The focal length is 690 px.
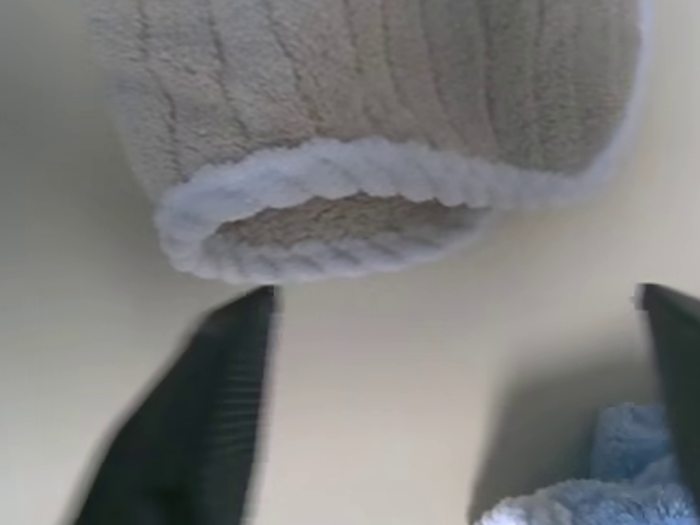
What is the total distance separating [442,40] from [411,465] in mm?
114

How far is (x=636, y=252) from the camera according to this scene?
186 millimetres

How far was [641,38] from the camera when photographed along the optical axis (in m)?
0.17

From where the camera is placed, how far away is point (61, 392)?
0.17 m

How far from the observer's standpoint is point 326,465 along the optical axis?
0.616 feet

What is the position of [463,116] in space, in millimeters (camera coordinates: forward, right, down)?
(172, 29, -37)

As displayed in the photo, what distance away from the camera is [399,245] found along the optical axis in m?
0.17

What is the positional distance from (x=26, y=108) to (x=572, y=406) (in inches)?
6.35

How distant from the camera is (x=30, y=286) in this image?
17.0 cm

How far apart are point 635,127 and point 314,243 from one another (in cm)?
9.1

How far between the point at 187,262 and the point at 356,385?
55 millimetres

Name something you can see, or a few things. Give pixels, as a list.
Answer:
- light-blue folded towel (673, 492)

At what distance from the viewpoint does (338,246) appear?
0.17 m

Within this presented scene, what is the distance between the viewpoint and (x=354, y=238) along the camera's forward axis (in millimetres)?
174

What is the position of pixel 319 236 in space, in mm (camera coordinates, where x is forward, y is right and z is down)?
(173, -7, -7)
